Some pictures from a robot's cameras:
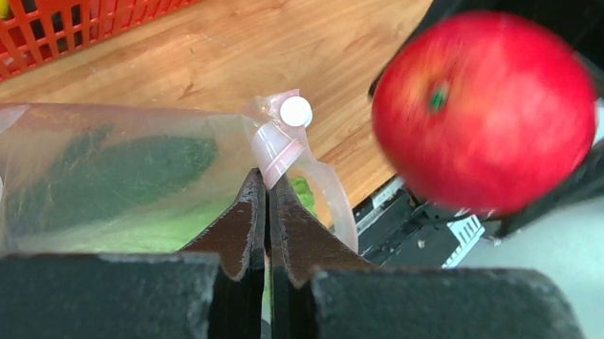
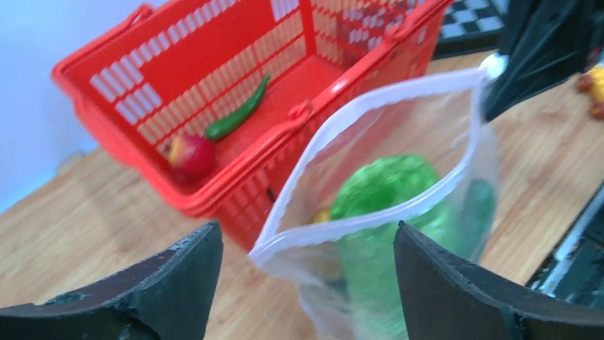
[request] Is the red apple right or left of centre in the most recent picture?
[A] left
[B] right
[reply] A
